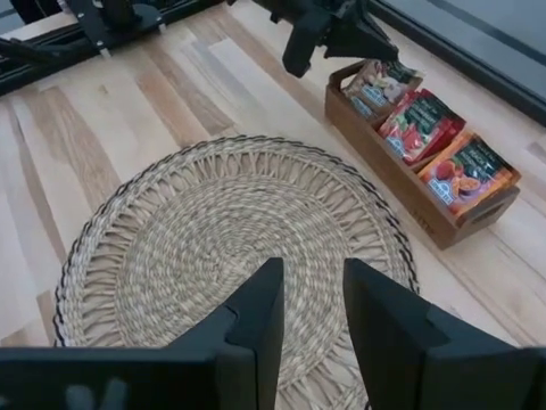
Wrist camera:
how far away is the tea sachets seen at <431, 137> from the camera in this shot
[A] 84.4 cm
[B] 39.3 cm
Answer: [B] 39.3 cm
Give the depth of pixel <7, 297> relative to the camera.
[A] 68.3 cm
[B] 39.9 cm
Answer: [B] 39.9 cm
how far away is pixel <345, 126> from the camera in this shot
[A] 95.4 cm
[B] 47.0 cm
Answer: [B] 47.0 cm
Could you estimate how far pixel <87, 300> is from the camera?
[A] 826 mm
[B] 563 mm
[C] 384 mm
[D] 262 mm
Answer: [C] 384 mm
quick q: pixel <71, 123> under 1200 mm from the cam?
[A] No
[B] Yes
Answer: [B] Yes
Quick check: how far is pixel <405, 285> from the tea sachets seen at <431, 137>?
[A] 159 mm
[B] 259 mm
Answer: [A] 159 mm
